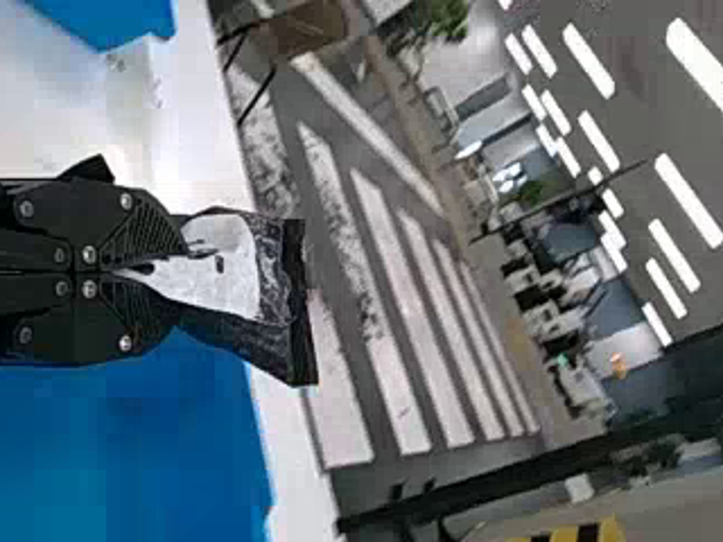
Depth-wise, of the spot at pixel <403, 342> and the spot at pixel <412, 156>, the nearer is the spot at pixel <403, 342>.
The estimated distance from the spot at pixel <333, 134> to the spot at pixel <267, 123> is 120 centimeters.
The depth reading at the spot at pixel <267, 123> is 290 centimeters.
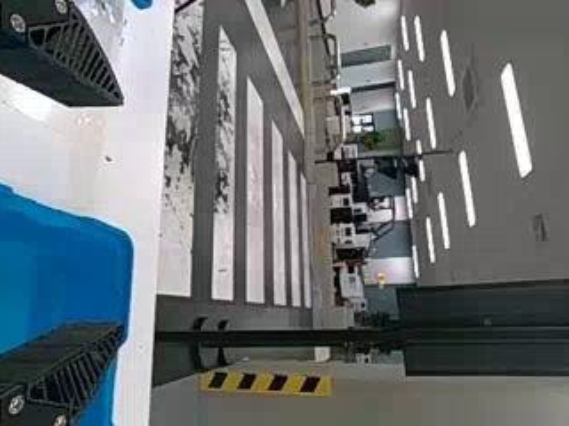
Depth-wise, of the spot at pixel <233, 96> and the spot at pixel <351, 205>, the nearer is the spot at pixel <233, 96>.
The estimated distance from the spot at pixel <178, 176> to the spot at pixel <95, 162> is 184 centimeters.
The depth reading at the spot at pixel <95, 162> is 49 centimeters.
